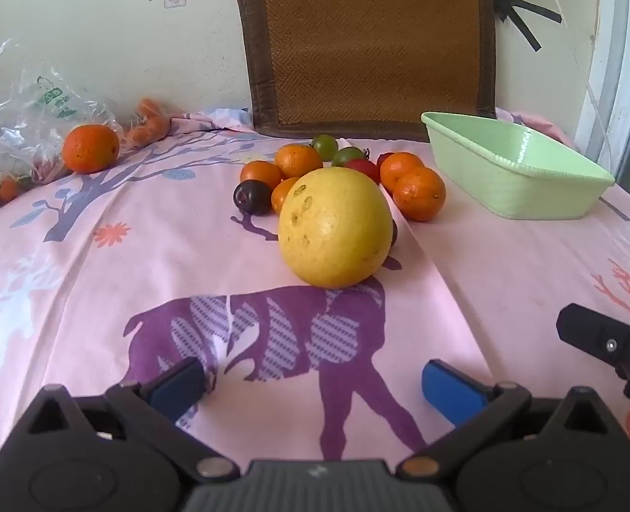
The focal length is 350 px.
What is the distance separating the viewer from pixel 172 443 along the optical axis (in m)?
0.06

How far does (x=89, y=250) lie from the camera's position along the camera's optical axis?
0.22 metres

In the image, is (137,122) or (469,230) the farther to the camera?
(137,122)

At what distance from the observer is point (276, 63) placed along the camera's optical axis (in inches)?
17.83

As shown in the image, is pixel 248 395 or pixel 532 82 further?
pixel 532 82

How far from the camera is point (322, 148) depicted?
0.34 m

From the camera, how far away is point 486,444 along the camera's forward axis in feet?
0.20

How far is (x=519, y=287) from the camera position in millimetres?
197

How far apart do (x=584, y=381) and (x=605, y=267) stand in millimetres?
136

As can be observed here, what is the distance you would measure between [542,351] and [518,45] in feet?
1.84

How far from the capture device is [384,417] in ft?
0.43

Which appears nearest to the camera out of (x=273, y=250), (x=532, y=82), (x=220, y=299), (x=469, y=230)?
(x=220, y=299)

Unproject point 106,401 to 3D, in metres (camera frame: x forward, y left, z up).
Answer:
(0.077, 0.057, -0.038)

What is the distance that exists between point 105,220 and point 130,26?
0.36m

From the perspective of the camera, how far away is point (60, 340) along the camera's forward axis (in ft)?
0.51

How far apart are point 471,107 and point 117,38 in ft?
1.87

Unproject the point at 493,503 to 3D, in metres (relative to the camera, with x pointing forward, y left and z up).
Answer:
(0.041, -0.029, -0.040)

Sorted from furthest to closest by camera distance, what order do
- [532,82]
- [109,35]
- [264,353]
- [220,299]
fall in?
[532,82] > [109,35] > [220,299] > [264,353]

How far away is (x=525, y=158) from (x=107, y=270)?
0.45 m

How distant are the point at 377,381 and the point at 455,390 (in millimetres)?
43

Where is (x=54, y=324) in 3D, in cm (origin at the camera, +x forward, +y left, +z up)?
(16.2, 15.6, -3.7)

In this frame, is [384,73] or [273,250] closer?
[273,250]

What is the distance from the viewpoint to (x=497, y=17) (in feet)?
1.36
